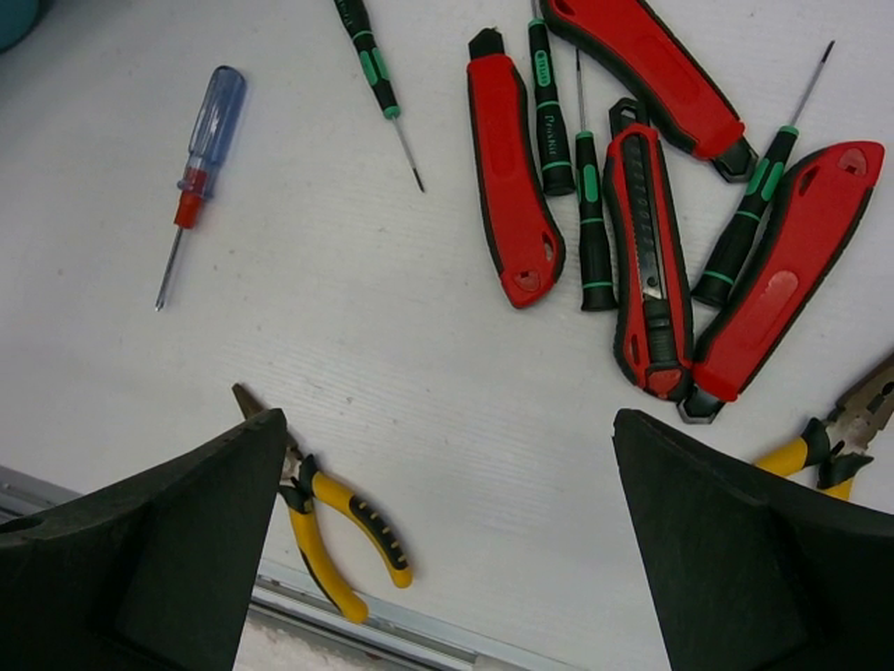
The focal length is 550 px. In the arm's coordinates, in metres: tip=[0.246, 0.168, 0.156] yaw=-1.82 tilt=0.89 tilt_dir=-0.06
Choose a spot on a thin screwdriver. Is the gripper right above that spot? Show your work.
Thin screwdriver: pixel (373, 59)
Where the gripper would land: (514, 388)
Gap right in the image ≈ -0.078 m
Gap up in the image ≈ 0.192 m
Image right, in the arm's axes = (cos(yaw), sin(yaw)) = (cos(-1.82), sin(-1.82)) = (-0.247, -0.969)
Image up, in the arm's axes = (-sin(yaw), cos(yaw)) = (0.969, -0.247)
Move = gap right × image right + gap up × image up = -0.078 × (-0.247, -0.969) + 0.192 × (0.969, -0.247) = (0.205, 0.028) m
Goal = tip + move = (0.246, 0.168) + (0.205, 0.028) = (0.451, 0.196) m
Length of the move = √(0.205² + 0.028²) = 0.207 m
Lined up (within 0.02 m)? 0.207 ≥ 0.02, so no
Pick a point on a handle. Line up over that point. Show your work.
Handle: pixel (597, 283)
Where the gripper would land: (514, 388)
Gap right in the image ≈ 0.045 m
Gap up in the image ≈ 0.057 m
Image right, in the arm's axes = (cos(yaw), sin(yaw)) = (cos(-1.82), sin(-1.82)) = (-0.247, -0.969)
Image up, in the arm's axes = (-sin(yaw), cos(yaw)) = (0.969, -0.247)
Move = gap right × image right + gap up × image up = 0.045 × (-0.247, -0.969) + 0.057 × (0.969, -0.247) = (0.044, -0.058) m
Goal = tip + move = (0.246, 0.168) + (0.044, -0.058) = (0.290, 0.110) m
Length of the move = √(0.044² + (-0.058)²) = 0.073 m
Already lined up (within 0.02 m)? 0.073 ≥ 0.02, so no
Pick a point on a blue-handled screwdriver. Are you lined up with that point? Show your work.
Blue-handled screwdriver: pixel (221, 105)
Where the gripper would land: (514, 388)
Gap right in the image ≈ -0.176 m
Gap up in the image ≈ 0.174 m
Image right, in the arm's axes = (cos(yaw), sin(yaw)) = (cos(-1.82), sin(-1.82)) = (-0.247, -0.969)
Image up, in the arm's axes = (-sin(yaw), cos(yaw)) = (0.969, -0.247)
Move = gap right × image right + gap up × image up = -0.176 × (-0.247, -0.969) + 0.174 × (0.969, -0.247) = (0.212, 0.128) m
Goal = tip + move = (0.246, 0.168) + (0.212, 0.128) = (0.458, 0.296) m
Length of the move = √(0.212² + 0.128²) = 0.248 m
Lined up (within 0.02 m)? 0.248 ≥ 0.02, so no
